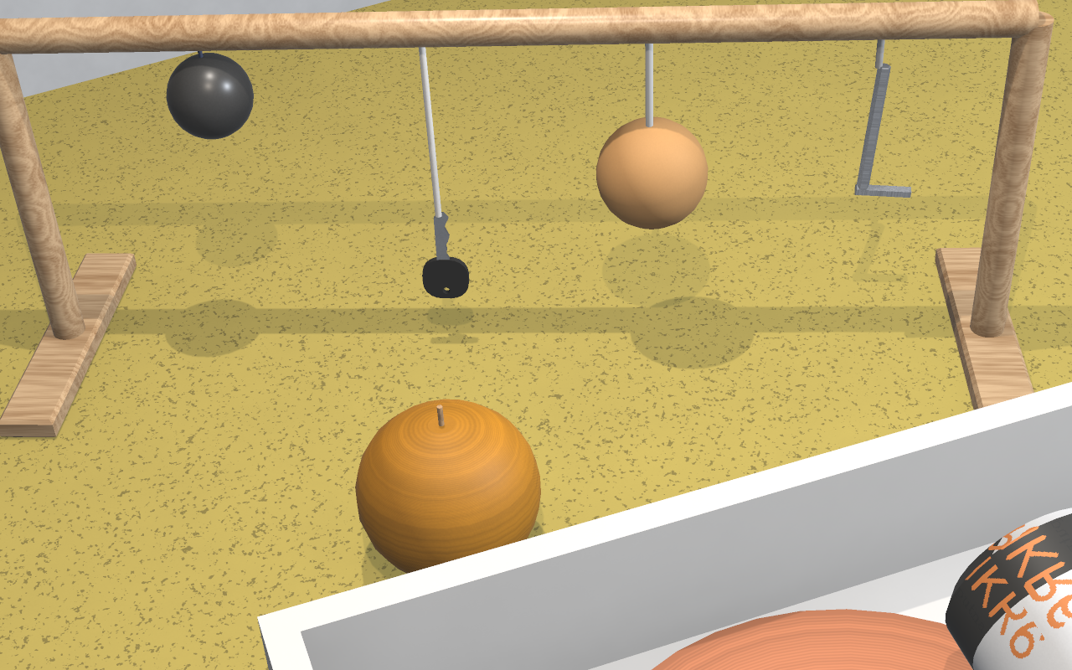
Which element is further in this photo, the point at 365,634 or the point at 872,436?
the point at 872,436

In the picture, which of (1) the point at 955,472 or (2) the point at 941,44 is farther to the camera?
(2) the point at 941,44

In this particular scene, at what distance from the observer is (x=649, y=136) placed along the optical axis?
77.4cm

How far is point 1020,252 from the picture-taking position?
3.012 ft

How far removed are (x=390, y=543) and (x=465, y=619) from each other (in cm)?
7.3

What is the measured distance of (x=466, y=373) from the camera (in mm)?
849

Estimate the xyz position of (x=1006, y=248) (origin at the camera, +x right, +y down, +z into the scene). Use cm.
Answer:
(24.0, -4.4, 80.0)

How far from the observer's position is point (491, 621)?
636 millimetres

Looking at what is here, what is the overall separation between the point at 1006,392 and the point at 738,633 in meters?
0.223

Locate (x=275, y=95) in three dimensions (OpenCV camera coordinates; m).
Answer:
(-0.186, -0.171, 1.121)

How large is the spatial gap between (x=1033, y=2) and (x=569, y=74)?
449mm

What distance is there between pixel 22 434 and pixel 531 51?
503mm

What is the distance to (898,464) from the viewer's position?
67.0 cm

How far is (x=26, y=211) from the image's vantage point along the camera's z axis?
822 mm

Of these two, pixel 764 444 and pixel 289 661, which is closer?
pixel 289 661

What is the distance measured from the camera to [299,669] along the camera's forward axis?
0.586 meters

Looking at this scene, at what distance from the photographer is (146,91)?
1.135m

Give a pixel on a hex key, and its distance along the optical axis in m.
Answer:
(872, 143), 0.775 m
